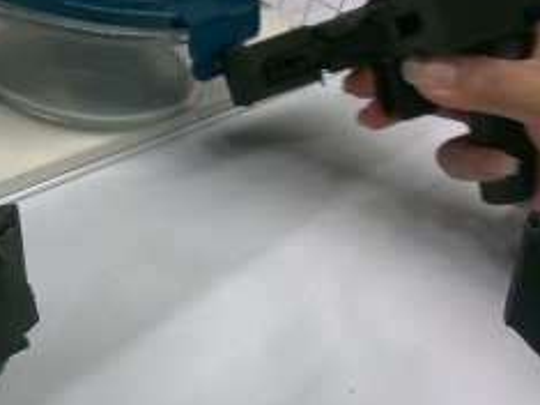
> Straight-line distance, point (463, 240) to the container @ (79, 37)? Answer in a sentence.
The distance of point (463, 240) from the container @ (79, 37) is about 22.1 cm.
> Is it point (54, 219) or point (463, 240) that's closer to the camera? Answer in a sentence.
Comparing point (54, 219) and point (463, 240), the smaller distance from the camera belongs to point (54, 219).
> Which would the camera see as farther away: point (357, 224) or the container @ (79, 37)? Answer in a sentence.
Measured from the camera, the farther of point (357, 224) and the container @ (79, 37) is point (357, 224).
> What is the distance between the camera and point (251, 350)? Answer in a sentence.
From the lens, point (251, 350) is about 19.2 cm away.
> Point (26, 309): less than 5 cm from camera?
no
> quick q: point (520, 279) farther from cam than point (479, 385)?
no
